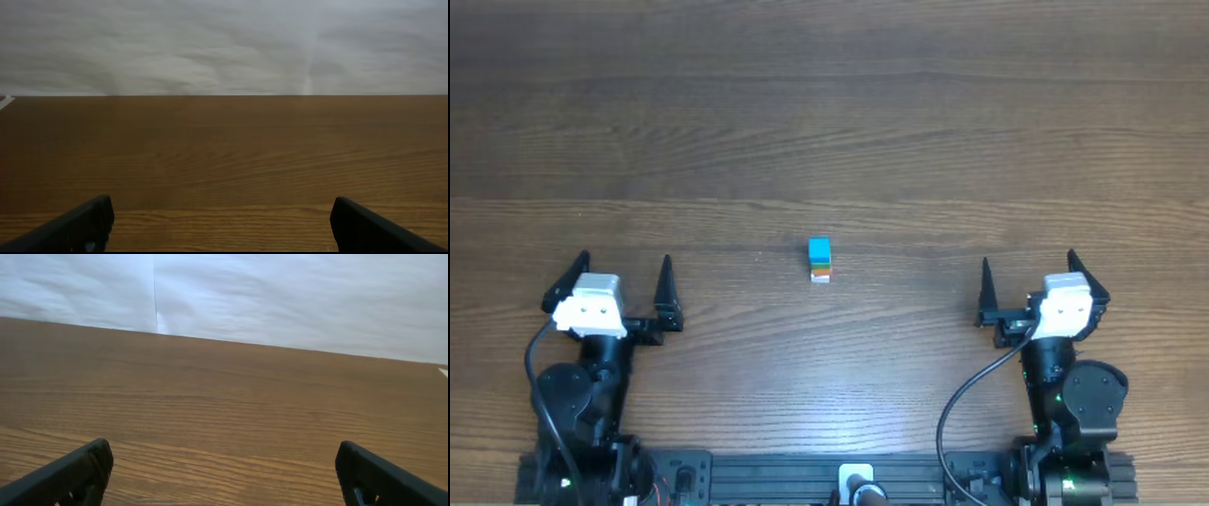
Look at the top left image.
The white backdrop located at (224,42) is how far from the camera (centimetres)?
57.5 centimetres
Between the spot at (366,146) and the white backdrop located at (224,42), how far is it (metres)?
0.397 metres
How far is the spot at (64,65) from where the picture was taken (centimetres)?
59.2 centimetres
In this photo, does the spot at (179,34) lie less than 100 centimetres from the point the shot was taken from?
yes
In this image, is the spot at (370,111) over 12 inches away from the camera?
yes
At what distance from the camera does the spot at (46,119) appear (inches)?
20.3 inches
